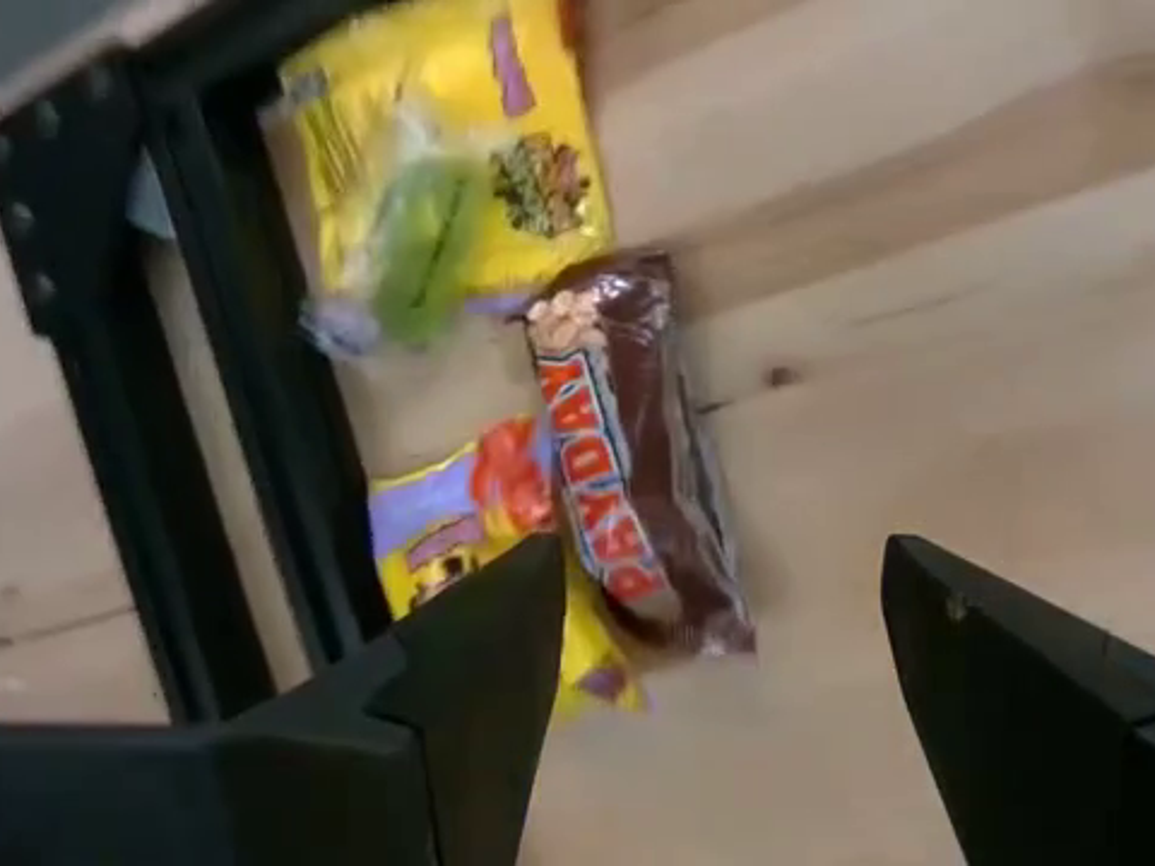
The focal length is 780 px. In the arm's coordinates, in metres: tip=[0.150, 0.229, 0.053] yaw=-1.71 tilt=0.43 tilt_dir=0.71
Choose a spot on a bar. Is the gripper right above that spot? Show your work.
Bar: at (636, 458)
Spot straight below the gripper: (806, 506)
Offset right in the picture ≈ -0.033 m
Offset up in the picture ≈ 0.012 m
Picture right, in the arm's axes = (cos(yaw), sin(yaw)) = (cos(-1.71), sin(-1.71)) = (-0.139, -0.990)
Picture up, in the arm's axes = (-sin(yaw), cos(yaw)) = (0.990, -0.139)
Move = offset right × picture right + offset up × picture up = -0.033 × (-0.139, -0.990) + 0.012 × (0.990, -0.139) = (0.016, 0.031) m
New position = tip + move = (0.150, 0.229) + (0.016, 0.031) = (0.166, 0.260) m
Distance to move = √(0.016² + 0.031²) = 0.035 m
Lined up (within 0.02 m)? 0.035 ≥ 0.02, so no
